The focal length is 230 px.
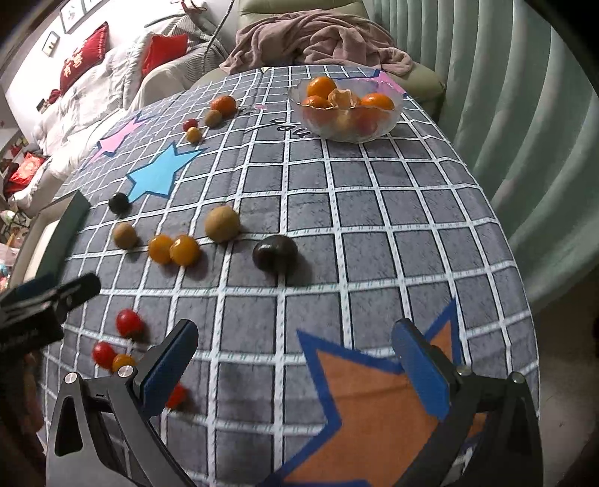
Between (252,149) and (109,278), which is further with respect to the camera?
(252,149)

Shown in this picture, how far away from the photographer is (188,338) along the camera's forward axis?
0.317 feet

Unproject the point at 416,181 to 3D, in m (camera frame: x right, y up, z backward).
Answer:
(0.112, 0.068, -0.182)

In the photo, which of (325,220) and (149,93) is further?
(149,93)

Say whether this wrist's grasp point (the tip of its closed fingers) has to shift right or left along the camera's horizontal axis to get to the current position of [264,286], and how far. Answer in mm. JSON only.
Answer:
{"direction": "left", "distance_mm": 20}

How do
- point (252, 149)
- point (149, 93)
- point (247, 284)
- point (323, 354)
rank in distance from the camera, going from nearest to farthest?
1. point (323, 354)
2. point (247, 284)
3. point (252, 149)
4. point (149, 93)

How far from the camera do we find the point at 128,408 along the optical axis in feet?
0.14

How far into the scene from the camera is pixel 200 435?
99 mm

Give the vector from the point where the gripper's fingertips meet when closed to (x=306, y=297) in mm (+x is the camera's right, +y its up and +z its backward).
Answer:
(7, 11, -11)

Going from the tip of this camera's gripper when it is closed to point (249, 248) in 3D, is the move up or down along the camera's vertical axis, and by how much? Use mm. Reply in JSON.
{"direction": "up", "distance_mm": 42}

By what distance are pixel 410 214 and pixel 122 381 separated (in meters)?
0.20

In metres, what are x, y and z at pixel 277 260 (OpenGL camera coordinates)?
(-0.010, -0.002, -0.137)

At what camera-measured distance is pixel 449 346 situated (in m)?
0.11

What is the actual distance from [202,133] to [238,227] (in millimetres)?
207

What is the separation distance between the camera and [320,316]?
0.436 feet

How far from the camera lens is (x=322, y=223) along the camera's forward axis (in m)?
0.17

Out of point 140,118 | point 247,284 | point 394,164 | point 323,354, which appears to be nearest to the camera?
point 323,354

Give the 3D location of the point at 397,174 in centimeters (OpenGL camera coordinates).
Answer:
(9.5, 7.5, -18.8)

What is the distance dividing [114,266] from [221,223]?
12.7 centimetres

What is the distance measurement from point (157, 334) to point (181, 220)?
0.333 feet

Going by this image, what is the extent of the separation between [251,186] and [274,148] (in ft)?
0.20

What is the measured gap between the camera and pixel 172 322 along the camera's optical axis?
0.457 ft

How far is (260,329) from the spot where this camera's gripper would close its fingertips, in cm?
2.2

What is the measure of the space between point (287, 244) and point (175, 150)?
240 millimetres

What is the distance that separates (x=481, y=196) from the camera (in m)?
0.16

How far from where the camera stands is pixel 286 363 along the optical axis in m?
0.12

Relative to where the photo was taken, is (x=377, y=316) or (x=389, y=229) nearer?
(x=377, y=316)
